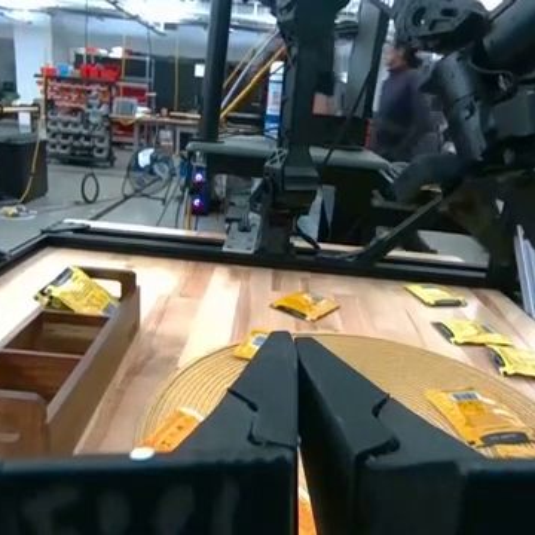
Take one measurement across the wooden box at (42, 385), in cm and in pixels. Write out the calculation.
True size ≈ 9.3 cm
Endpoints: (9, 344), (82, 434)
Apparent size = sqrt((82 - 9)^2 + (434 - 344)^2) = 116 px
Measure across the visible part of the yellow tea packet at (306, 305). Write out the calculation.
True size ≈ 7.1 cm
Endpoints: (278, 299), (329, 311)
Apparent size = sqrt((329 - 278)^2 + (311 - 299)^2) = 52 px
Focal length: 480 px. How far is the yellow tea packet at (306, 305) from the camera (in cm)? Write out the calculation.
Depth = focal length * true size / apparent size = 480 * 7.1 / 52 = 65.5 cm
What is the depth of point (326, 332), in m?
0.603
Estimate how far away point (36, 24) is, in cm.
424.3
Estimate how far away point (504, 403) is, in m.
0.475
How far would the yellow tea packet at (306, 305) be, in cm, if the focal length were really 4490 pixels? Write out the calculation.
Depth = focal length * true size / apparent size = 4490 * 7.1 / 52 = 613.1 cm
